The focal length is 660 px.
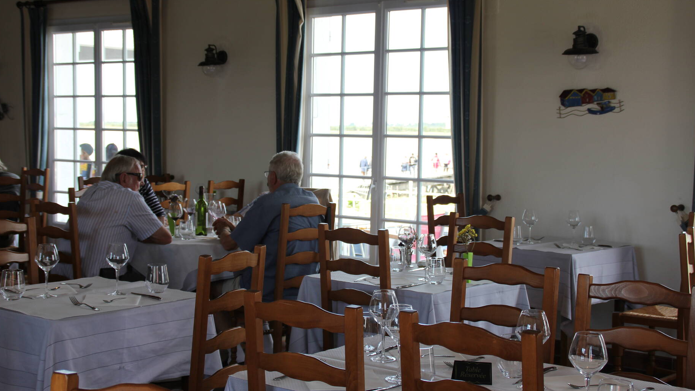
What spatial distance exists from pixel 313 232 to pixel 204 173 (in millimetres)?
3290

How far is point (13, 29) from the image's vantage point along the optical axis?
8.14 metres

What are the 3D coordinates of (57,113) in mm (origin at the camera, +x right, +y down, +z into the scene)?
(-3505, -991, 8036)

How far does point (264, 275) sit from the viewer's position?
4.19 metres

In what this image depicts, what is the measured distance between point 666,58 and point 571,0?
0.83 m

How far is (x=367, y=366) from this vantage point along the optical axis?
2131mm

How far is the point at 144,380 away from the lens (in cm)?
258

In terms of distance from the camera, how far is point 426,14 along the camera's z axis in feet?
18.7

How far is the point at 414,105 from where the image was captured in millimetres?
5825

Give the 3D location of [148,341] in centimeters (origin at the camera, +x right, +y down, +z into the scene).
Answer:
(-78, 57, 260)

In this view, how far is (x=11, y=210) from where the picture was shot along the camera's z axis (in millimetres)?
5450

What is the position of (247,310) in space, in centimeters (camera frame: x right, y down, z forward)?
(-28, 33, 188)

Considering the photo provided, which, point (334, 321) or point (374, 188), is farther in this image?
point (374, 188)

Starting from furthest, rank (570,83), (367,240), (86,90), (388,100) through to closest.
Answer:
(86,90), (388,100), (570,83), (367,240)

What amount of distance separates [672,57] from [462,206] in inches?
72.8

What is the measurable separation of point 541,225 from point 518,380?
3423 millimetres

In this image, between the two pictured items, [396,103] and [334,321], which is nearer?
[334,321]

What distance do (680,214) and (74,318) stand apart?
401 cm

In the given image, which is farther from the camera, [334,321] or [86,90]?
[86,90]

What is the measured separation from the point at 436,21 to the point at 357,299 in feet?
10.7

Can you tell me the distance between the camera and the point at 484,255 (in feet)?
13.4

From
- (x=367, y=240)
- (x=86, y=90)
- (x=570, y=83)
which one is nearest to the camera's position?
(x=367, y=240)

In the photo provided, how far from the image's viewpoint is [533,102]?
5.22 metres
